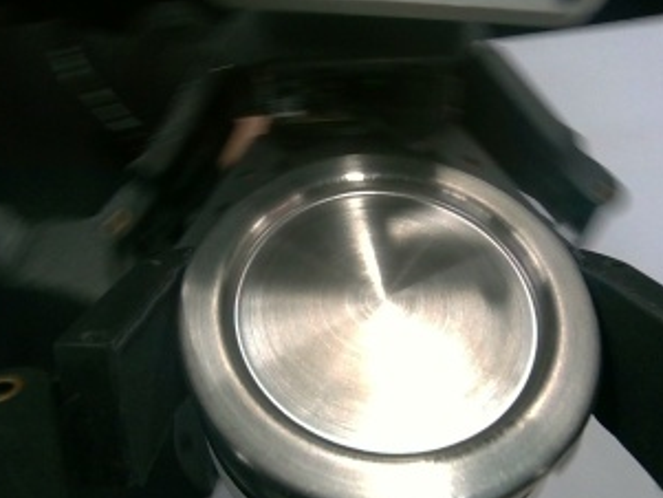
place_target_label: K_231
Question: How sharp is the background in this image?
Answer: Dark and blurry

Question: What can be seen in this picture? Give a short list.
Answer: Shiny round object, dark gripper parts, white surface

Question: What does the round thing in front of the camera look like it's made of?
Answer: It looks like it's made of brushed metal, probably steel.

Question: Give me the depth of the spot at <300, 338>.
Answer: Approx. 7.5 cm.

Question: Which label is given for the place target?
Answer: The place target label is K_231.

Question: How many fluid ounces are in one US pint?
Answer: 16 fluid ounces

